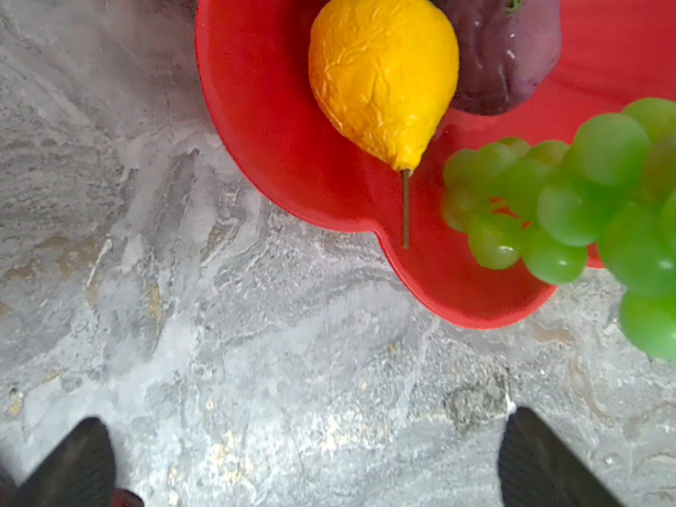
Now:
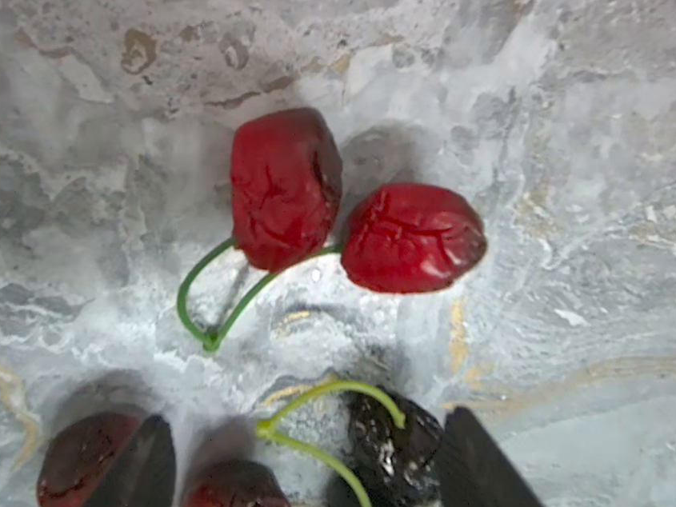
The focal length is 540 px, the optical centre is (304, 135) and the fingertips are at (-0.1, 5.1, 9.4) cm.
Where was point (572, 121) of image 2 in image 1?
[236, 378]
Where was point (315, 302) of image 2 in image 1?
out of view
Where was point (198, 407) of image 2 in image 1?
out of view
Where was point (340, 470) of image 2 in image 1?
out of view
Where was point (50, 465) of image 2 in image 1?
out of view
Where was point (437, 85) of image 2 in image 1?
[108, 393]
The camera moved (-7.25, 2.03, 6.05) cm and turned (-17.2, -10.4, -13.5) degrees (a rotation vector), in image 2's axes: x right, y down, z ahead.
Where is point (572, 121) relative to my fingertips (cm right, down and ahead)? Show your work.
Match in image 1: (236, 378)
Lens distortion: small
Corrected for the turn = (236, 378) rotated by (17.2, 10.4, 13.5) degrees = (304, 192)
Shift in x = 304 - 572 = -268 px
Pixels from centre = 304 - 304 = 0 px
Depth = (focal length * move right - pixels from centre * move ahead) / shift = (540 * (-7.25) - 0 * 6.05) / (-268) = (-3915 - 0) / (-268) = -3915 / (-268) = 14.6 cm
Right of the camera = (x - centre x) * depth / focal length = (572 - 304) * 14.6 / 540 = 7.2 cm
Down from the camera = (y - centre y) * depth / focal length = (121 - 135) * 14.6 / 540 = -0.4 cm
From the fingertips = (right, down, depth) - fingertips = (7.2, -0.4, 14.6) - (-0.1, 5.1, 9.4) = (7.3, -5.5, 5.2) cm
Between the fingers? no
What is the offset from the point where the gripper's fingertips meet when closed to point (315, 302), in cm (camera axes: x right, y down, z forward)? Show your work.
Match in image 1: out of view, so can't triangulate
Depth by eye ~ 14.2 cm
Right of the camera ~ 0.3 cm
Down from the camera ~ 4.1 cm
From the fingertips = (right, down, depth) - fingertips = (0.3, 4.1, 14.2) - (-0.1, 5.1, 9.4) = (0.4, -1.0, 4.8) cm
Between the fingers? no
